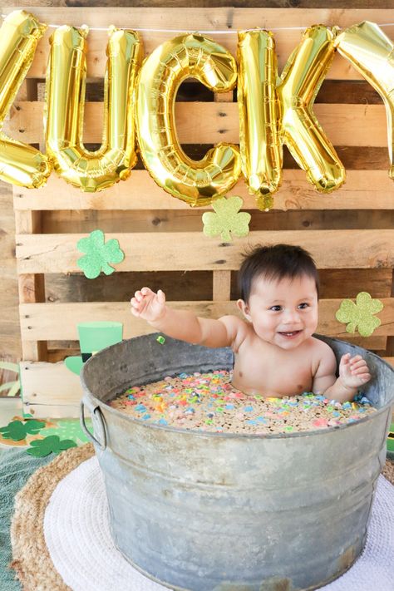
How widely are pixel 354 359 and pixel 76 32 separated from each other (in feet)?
3.51

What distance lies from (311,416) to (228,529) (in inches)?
14.6

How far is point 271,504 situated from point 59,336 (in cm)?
97

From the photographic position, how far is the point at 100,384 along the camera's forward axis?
1.35 m

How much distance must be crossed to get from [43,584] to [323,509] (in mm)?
545

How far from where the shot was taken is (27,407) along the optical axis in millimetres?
1784

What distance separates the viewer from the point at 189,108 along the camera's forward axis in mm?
1599

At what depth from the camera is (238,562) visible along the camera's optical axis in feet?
3.34

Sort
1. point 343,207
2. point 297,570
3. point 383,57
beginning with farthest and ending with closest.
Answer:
1. point 343,207
2. point 383,57
3. point 297,570

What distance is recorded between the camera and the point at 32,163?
1.46m

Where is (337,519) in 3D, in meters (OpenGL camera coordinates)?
(0.25, -0.40, -1.04)

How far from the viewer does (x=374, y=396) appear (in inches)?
53.7

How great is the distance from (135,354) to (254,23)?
0.94 metres

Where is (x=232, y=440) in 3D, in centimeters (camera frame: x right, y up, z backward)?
(6, -23, -92)

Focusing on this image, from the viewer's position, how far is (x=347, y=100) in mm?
1762

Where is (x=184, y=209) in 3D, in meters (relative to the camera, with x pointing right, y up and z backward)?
(-0.04, 0.26, -1.74)

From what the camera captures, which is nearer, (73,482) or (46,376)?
(73,482)

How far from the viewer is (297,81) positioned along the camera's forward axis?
1458 mm

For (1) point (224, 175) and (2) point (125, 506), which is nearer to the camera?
(2) point (125, 506)

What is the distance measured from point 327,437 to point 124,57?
1.06 meters

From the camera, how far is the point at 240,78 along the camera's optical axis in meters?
1.49

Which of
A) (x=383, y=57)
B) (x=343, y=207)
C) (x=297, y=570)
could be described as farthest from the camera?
(x=343, y=207)

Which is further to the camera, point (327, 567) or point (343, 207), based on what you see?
point (343, 207)
